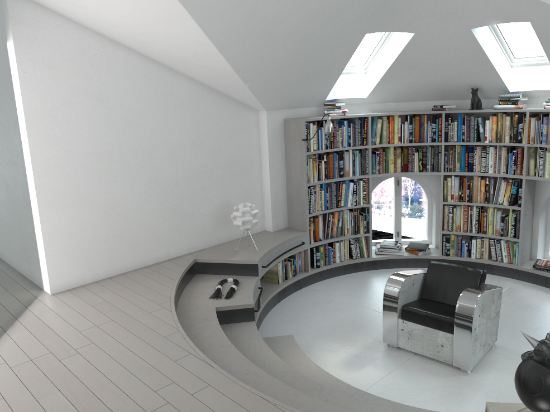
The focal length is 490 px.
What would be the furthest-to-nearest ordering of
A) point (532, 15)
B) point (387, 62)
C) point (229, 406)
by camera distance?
point (387, 62) > point (532, 15) > point (229, 406)

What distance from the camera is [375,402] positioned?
3589mm

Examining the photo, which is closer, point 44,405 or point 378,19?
point 44,405

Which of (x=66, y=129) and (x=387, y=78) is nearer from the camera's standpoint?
(x=66, y=129)

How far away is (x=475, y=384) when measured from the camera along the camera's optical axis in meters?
4.03

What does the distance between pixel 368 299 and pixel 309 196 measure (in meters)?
1.38

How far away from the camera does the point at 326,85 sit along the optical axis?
18.9ft

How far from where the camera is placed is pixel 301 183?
594cm

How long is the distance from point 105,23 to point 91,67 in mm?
471

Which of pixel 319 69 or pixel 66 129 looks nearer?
pixel 66 129

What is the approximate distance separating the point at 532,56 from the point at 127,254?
495 centimetres

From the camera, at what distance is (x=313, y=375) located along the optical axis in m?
3.96

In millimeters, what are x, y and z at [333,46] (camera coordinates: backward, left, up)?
(-4942, -585, 1607)

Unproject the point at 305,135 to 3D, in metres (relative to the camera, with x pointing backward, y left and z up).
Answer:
(-5.77, -0.36, 0.83)

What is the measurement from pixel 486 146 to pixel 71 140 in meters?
4.86

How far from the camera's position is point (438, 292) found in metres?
4.69

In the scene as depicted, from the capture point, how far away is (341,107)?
6144 millimetres

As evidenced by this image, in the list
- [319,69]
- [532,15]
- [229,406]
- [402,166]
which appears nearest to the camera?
[229,406]

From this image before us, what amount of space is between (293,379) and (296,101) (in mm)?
3383

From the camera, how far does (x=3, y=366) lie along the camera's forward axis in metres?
3.31

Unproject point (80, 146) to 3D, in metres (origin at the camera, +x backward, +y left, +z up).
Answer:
(-4.46, 1.76, 0.54)

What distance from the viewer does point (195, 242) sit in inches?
216

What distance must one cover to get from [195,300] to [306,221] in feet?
6.27
